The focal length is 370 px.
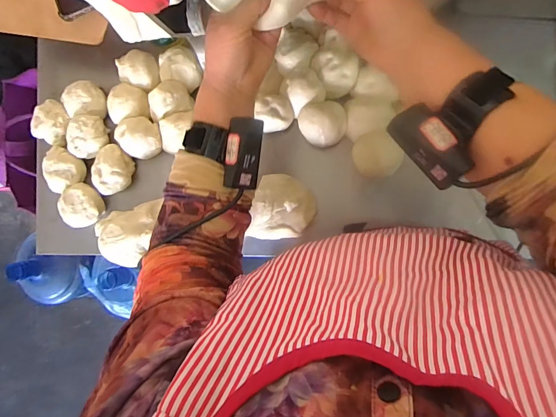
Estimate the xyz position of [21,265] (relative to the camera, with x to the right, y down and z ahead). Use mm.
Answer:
(-724, 160, 1038)

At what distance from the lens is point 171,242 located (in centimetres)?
37.4

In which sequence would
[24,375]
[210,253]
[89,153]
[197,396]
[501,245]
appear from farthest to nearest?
1. [24,375]
2. [89,153]
3. [501,245]
4. [210,253]
5. [197,396]

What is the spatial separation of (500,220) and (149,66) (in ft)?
1.726

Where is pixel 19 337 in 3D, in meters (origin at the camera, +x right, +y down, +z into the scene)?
(-1.025, 0.512, 1.458)

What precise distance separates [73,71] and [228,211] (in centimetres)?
46.9

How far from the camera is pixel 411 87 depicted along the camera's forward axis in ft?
1.070

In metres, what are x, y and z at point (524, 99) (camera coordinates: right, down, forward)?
(0.189, -0.083, 0.280)

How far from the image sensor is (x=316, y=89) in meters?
0.526

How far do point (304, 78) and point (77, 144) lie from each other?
0.372 metres

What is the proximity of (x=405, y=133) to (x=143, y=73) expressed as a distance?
17.49 inches

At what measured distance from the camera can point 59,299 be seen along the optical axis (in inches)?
45.00

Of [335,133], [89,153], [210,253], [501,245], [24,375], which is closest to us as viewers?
[210,253]

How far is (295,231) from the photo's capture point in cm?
53.5

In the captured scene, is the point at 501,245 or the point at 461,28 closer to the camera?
the point at 501,245

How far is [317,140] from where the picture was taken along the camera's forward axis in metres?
0.541

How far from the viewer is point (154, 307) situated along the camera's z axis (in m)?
0.303

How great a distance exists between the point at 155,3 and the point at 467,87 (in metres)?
0.257

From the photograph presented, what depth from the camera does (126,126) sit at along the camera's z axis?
0.565m

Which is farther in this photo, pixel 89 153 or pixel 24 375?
pixel 24 375

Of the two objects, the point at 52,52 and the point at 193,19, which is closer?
the point at 193,19

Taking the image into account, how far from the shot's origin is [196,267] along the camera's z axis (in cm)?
34.9

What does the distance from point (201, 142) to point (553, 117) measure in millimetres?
301
